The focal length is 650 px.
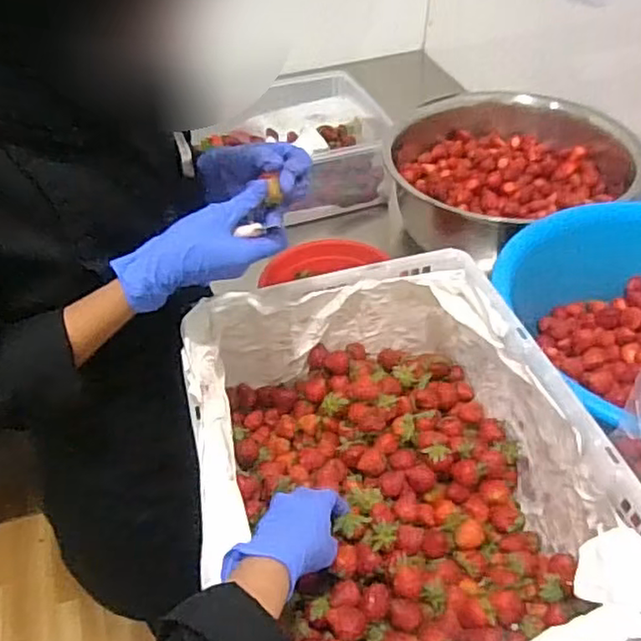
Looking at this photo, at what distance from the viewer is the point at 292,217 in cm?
111.4

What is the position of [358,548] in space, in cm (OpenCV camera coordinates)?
(3.6, 21.6, 59.7)

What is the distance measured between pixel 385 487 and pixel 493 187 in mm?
578

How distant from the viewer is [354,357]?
0.776 metres

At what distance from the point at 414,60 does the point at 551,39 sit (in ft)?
1.476

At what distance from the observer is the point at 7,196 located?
1.728 feet

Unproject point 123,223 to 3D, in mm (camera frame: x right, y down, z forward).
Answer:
(-184, -89, 605)

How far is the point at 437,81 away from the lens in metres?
1.585

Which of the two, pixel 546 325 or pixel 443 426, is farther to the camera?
pixel 546 325

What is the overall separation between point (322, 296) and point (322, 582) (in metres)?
0.321

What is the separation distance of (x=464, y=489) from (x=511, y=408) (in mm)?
103

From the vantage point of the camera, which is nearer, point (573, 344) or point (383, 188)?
point (573, 344)

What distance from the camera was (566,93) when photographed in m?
1.273

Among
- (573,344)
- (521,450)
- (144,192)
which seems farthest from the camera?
(573,344)

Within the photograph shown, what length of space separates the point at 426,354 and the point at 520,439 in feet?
0.608

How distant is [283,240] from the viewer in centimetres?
57.5

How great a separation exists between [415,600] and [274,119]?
0.985 metres

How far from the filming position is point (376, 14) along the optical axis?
1599mm

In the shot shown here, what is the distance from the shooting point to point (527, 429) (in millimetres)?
682

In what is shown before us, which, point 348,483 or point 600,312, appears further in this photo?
point 600,312

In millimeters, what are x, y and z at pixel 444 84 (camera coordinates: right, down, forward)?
(287, -543, 1574)

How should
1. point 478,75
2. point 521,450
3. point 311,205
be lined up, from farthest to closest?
point 478,75, point 311,205, point 521,450

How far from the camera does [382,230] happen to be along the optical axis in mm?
1168
